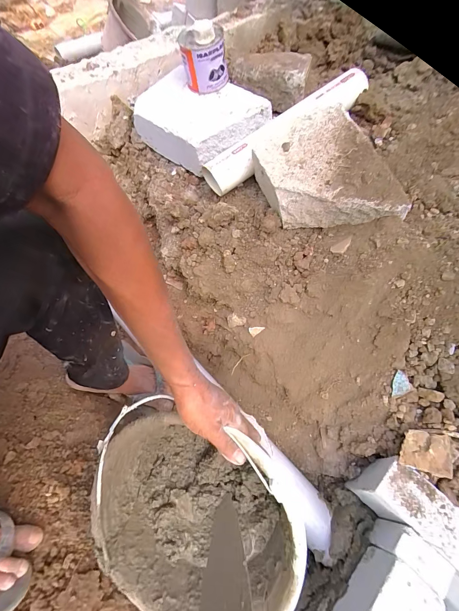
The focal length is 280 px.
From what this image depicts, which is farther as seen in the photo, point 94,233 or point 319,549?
point 319,549

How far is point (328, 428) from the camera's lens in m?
0.589

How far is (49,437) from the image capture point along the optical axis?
0.525 meters

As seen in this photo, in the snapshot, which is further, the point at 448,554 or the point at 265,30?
the point at 265,30

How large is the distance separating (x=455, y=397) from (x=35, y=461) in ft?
2.401

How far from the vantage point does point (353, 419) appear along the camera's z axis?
55.4 centimetres

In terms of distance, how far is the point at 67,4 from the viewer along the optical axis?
156.2cm

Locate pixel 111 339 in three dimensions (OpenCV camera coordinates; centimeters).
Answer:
(-19.5, 5.6, 46.9)

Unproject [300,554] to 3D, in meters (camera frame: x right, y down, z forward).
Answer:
(0.089, 0.310, 0.352)

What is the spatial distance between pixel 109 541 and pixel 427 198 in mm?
790

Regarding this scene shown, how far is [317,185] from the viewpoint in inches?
20.57

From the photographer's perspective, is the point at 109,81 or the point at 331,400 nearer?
the point at 331,400

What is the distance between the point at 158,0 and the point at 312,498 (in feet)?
8.001

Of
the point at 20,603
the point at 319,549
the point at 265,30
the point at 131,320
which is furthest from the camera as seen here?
the point at 265,30

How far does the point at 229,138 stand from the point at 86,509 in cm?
75.0

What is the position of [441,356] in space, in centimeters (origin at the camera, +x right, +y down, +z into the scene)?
(37.5, 9.0, 50.2)

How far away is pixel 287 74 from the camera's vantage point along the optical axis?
0.681 m

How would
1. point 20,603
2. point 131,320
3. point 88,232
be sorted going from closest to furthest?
point 88,232, point 131,320, point 20,603

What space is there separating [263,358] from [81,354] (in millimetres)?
374

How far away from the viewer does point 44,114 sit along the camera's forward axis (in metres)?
0.170

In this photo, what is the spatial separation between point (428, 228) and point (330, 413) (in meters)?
0.400

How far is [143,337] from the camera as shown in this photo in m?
0.300

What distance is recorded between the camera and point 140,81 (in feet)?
2.510
